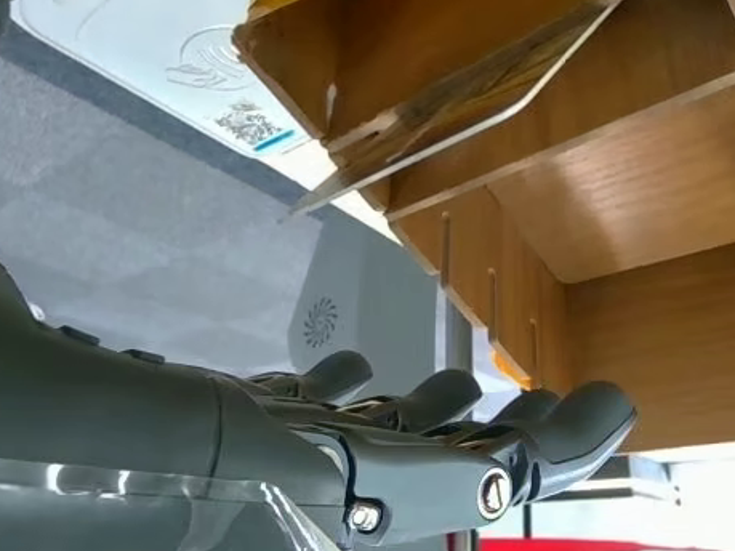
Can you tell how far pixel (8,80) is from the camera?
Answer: about 1.54 metres
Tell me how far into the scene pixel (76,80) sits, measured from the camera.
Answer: about 1.54 metres
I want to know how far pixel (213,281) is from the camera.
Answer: about 2.45 metres
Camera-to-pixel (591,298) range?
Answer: about 0.24 metres
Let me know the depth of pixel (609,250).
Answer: about 0.23 metres
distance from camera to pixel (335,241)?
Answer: about 1.33 metres
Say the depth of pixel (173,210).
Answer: about 2.03 metres
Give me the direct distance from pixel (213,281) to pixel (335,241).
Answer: about 1.22 metres
